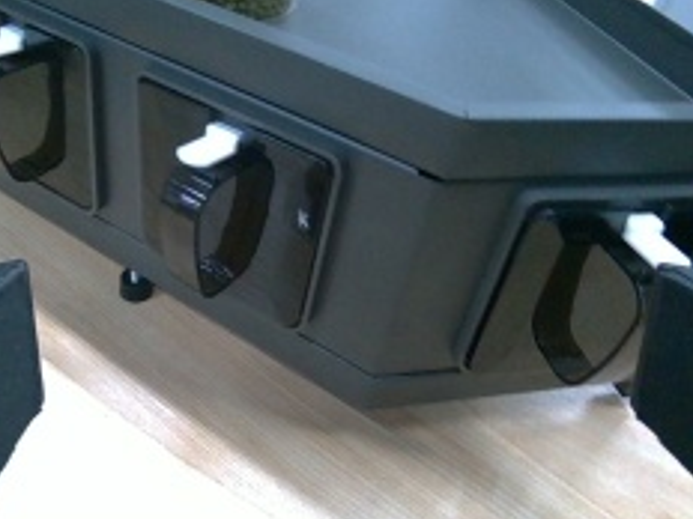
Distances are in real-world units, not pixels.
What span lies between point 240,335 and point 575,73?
17.1cm

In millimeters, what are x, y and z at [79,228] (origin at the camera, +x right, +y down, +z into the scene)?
(-128, -15, 298)

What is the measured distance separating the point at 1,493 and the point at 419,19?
0.826ft

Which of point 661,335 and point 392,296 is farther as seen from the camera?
point 392,296

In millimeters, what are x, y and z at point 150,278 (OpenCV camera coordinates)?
(-90, 9, 289)

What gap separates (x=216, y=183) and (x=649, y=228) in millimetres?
136

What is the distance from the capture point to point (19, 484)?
0.231 meters

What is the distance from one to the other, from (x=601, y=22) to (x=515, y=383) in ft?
0.542

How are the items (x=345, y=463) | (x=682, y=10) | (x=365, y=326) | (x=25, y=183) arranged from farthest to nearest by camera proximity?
(x=682, y=10) > (x=25, y=183) > (x=345, y=463) > (x=365, y=326)

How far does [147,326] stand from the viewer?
295 millimetres

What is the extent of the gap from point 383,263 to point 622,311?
0.245 ft

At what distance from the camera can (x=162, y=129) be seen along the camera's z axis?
22.7 centimetres

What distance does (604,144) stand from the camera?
19.6 centimetres

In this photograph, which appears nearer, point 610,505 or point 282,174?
point 282,174

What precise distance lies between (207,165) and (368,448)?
0.457 feet

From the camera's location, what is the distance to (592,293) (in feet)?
0.725

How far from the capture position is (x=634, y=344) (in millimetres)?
212

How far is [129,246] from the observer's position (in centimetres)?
28.4

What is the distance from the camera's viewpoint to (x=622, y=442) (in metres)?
0.298

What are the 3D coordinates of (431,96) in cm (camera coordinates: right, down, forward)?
(2.3, -4.5, 18.2)

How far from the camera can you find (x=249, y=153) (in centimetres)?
21.2

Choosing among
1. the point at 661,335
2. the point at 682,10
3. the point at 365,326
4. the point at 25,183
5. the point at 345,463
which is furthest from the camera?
the point at 682,10

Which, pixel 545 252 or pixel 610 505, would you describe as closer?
pixel 545 252
